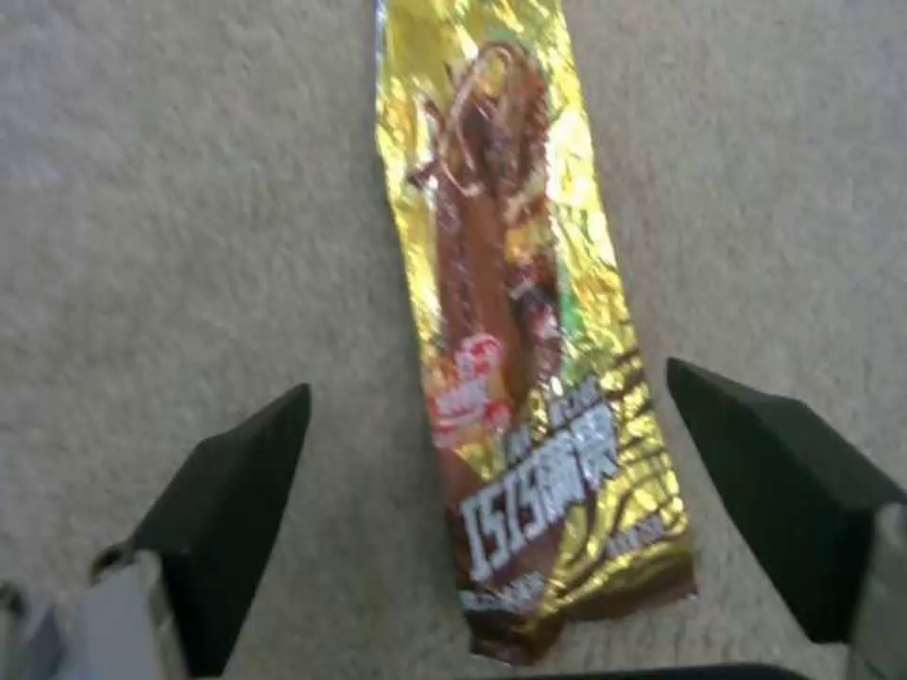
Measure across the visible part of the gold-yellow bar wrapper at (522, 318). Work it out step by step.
Real size ≈ 6.8 cm
Endpoints: (418, 338), (626, 300)
Size in the image = √((626 − 418)² + (338 − 300)²) = 211 px
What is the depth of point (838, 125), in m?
0.206
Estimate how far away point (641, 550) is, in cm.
13.7
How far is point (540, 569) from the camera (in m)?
0.130
